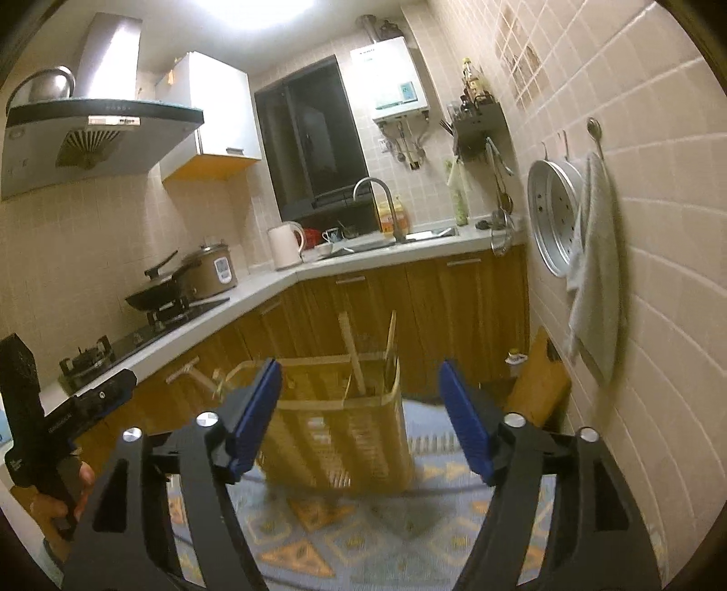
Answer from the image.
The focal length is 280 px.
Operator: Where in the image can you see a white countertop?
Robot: x=373, y=259
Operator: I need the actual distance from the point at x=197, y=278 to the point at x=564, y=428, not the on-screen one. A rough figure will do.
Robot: 160 centimetres.
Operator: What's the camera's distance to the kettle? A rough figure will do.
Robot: 141 centimetres.
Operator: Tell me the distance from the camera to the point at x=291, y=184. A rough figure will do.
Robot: 183 centimetres.
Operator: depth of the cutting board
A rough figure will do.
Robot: 77 centimetres.
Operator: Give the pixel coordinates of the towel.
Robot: x=595, y=268
